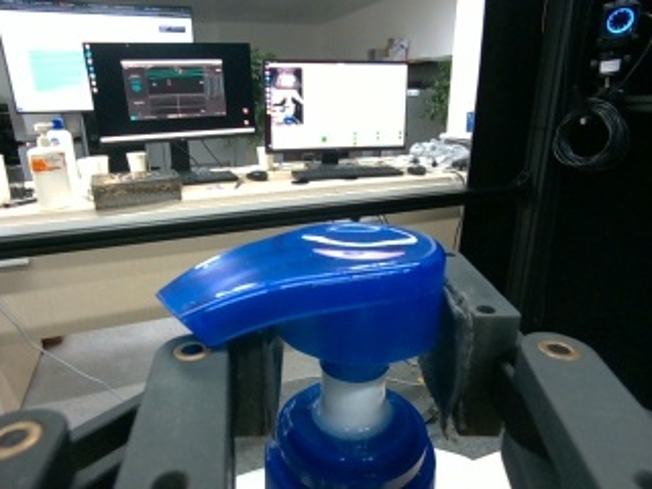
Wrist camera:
Estimate the distance that separates the surface at 630,233 and the surface at 76,304. (Unit: meters)
1.62 m

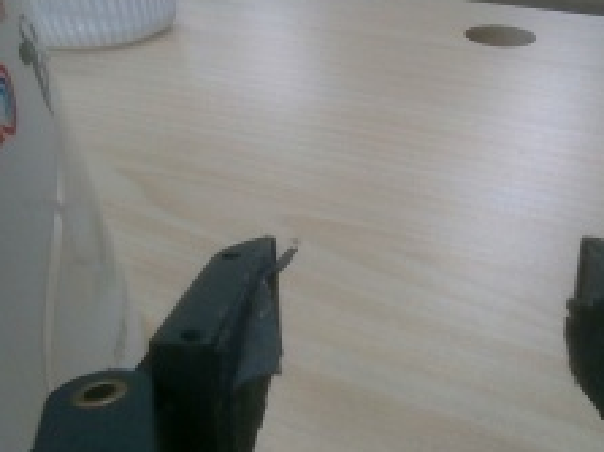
Estimate the distance that separates the surface at 212,369 and the surface at 450,47. (Unit: meters)
0.38 m

